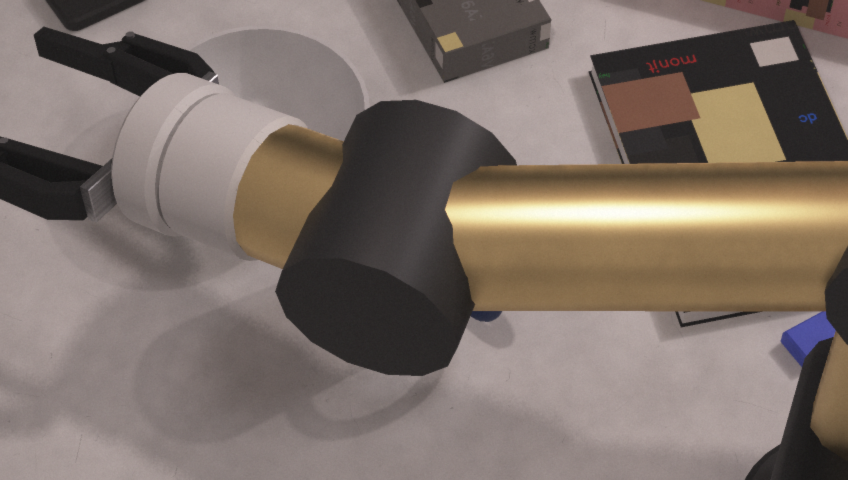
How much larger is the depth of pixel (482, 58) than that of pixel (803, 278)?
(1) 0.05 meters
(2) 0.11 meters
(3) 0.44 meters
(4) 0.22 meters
(3)
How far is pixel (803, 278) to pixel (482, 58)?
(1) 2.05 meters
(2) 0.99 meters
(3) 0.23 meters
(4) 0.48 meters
(4)
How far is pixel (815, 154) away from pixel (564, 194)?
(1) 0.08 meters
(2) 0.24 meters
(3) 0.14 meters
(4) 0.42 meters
(4)
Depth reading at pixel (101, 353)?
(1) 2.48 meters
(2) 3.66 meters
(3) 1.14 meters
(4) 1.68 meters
(3)
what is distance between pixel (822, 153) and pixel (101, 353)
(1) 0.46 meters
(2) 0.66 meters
(1)
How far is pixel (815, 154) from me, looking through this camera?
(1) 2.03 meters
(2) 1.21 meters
(2)
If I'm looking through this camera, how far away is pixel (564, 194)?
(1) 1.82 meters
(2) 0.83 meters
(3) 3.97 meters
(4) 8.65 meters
(2)
